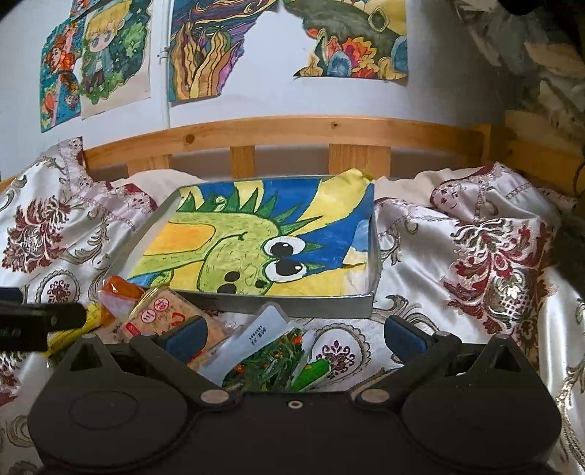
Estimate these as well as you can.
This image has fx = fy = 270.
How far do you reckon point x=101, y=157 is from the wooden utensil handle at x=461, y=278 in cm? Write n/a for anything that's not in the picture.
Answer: n/a
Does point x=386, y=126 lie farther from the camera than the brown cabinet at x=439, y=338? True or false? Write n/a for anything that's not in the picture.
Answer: n/a
